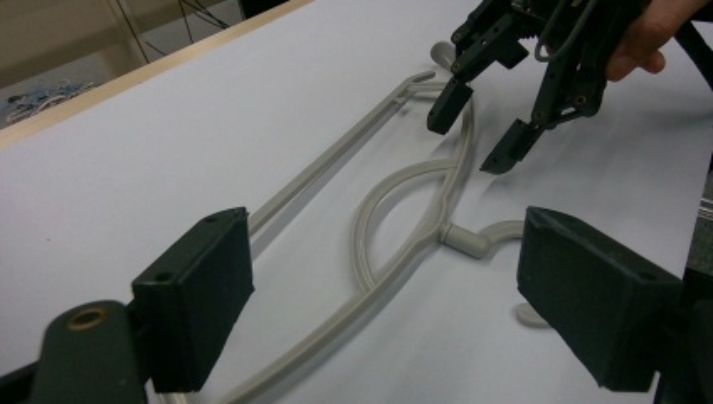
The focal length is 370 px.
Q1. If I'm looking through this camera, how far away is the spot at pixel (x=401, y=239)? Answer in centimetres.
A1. 23.4

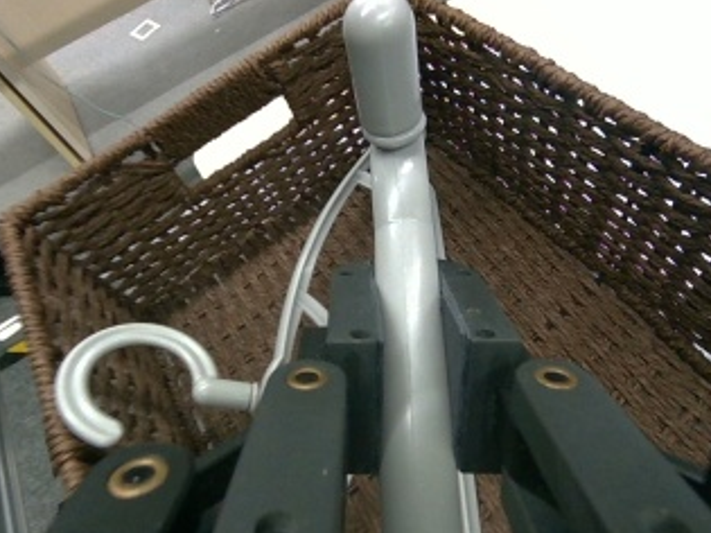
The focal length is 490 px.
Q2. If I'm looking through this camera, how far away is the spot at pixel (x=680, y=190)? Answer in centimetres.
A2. 19.6

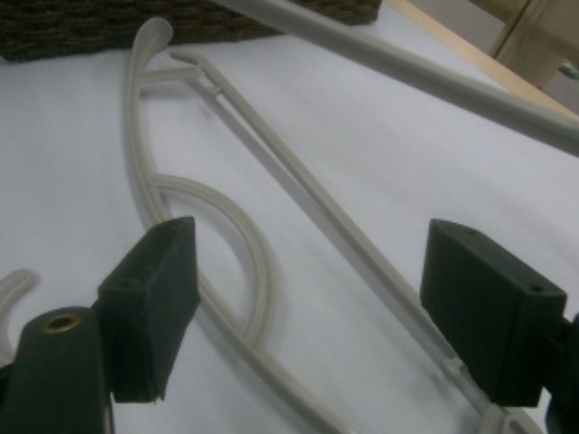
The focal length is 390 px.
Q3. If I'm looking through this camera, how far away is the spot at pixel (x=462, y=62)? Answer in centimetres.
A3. 43.7

